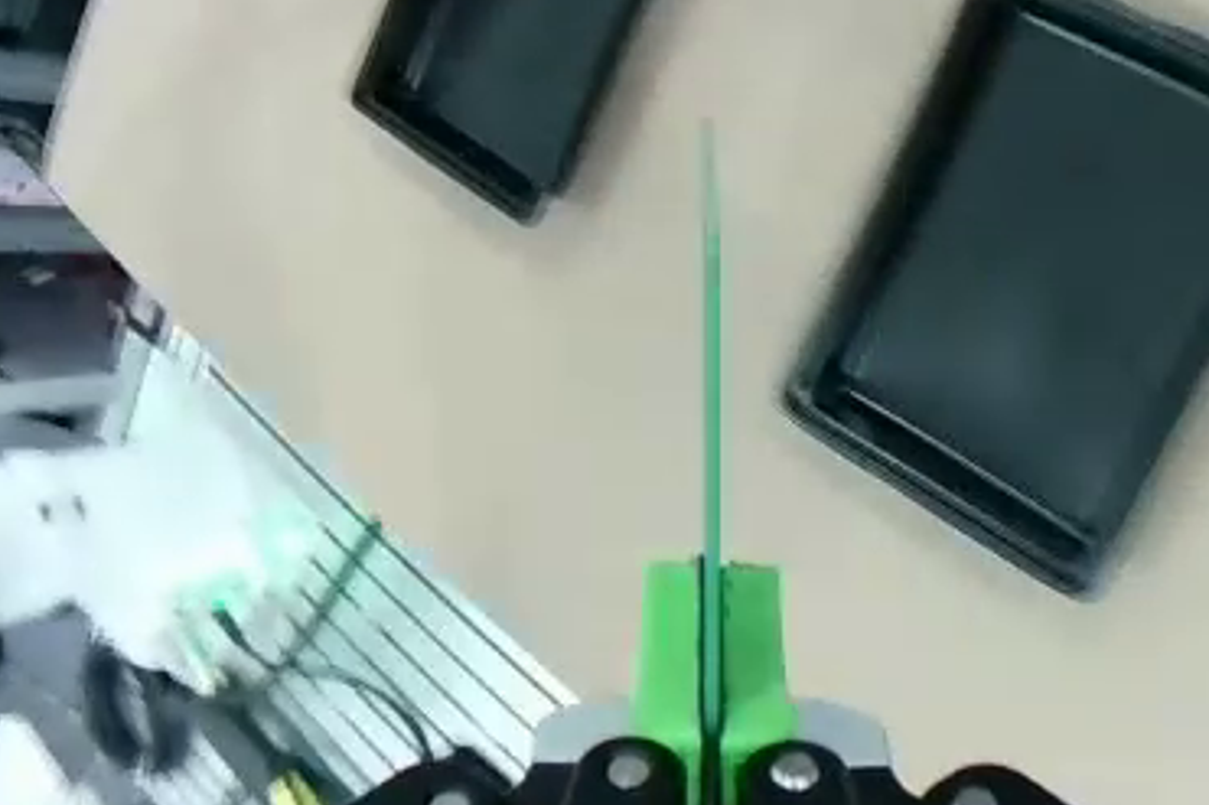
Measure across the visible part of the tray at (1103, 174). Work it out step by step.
Physical size ≈ 19.0 cm
Opposite edges: (938, 512), (1169, 26)
Size in the image = √((1169 - 938)² + (512 - 26)²) = 538 px
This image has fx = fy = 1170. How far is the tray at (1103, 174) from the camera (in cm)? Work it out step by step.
Depth = focal length × physical size / size in the image = 1170 × 19.0 / 538 = 41.3 cm
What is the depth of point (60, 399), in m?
2.043
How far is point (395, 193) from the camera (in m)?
0.580
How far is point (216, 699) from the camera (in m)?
0.823
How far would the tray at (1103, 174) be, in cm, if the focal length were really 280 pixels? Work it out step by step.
Depth = focal length × physical size / size in the image = 280 × 19.0 / 538 = 9.9 cm
